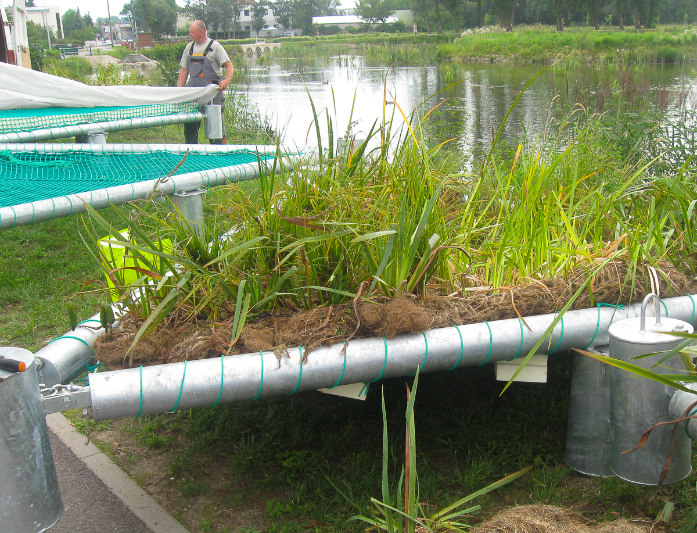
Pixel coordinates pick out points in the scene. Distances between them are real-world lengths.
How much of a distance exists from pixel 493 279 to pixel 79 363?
1824mm

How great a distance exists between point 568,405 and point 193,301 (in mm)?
1828

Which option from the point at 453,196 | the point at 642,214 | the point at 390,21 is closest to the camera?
the point at 642,214

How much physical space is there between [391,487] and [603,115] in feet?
16.3

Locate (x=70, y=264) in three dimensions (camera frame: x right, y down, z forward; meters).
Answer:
(-2.37, -0.01, 4.85)

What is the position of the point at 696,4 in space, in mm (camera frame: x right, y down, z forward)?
(9126, -6877, 14930)

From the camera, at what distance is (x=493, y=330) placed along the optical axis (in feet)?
7.28

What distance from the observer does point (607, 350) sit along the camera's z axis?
237 cm

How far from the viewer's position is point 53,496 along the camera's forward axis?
181 centimetres

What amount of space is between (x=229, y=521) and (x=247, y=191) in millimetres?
4523

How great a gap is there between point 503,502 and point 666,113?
17.5 ft

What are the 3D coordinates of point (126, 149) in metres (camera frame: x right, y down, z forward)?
(-2.12, -1.12, 5.44)

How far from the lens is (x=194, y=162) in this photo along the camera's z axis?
15.2 ft

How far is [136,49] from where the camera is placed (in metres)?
38.8

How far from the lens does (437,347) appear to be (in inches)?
84.5

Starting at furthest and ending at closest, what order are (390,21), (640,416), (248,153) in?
(390,21) > (248,153) > (640,416)

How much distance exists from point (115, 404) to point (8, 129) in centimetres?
539

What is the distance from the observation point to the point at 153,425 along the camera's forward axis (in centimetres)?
296

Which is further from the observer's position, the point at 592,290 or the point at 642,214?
the point at 642,214

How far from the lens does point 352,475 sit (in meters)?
2.44

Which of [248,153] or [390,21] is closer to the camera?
[248,153]

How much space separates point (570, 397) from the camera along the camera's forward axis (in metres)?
2.63

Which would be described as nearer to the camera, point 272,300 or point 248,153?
point 272,300
